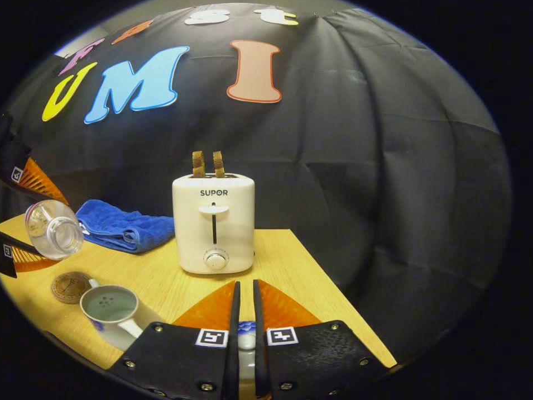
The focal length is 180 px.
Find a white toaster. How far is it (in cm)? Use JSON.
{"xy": [214, 200], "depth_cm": 23.0}
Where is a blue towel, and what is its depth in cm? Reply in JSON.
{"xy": [125, 231], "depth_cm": 30.8}
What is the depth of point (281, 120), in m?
0.448
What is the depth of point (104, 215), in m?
0.394
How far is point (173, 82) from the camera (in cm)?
36.6
